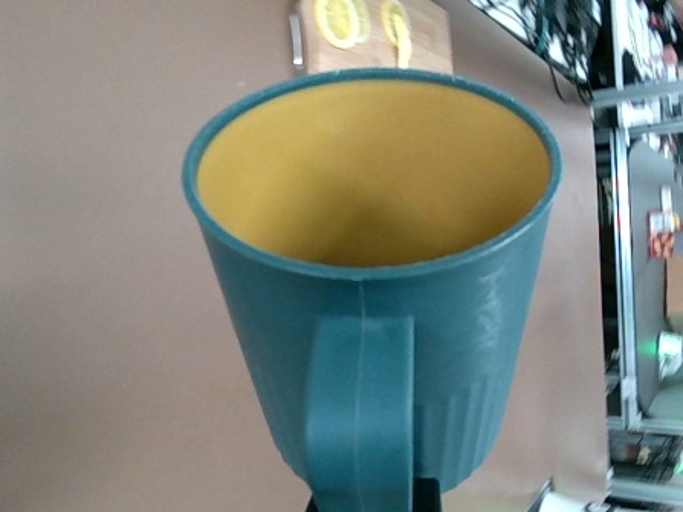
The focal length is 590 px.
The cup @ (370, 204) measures 7 cm across.
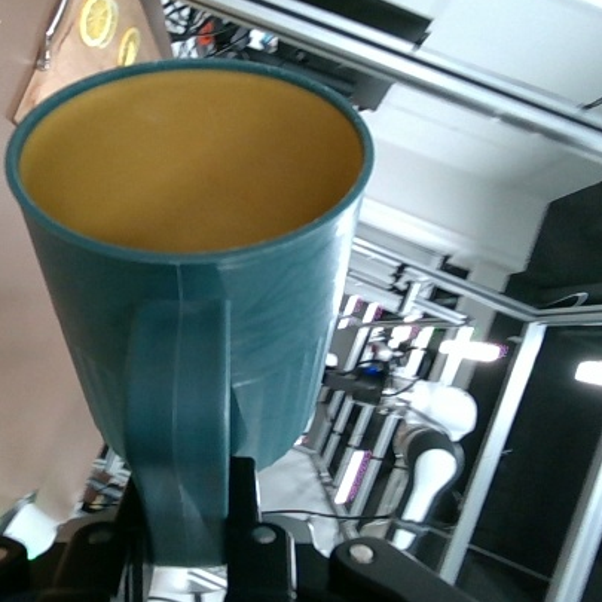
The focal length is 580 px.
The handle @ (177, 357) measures 2 cm across.
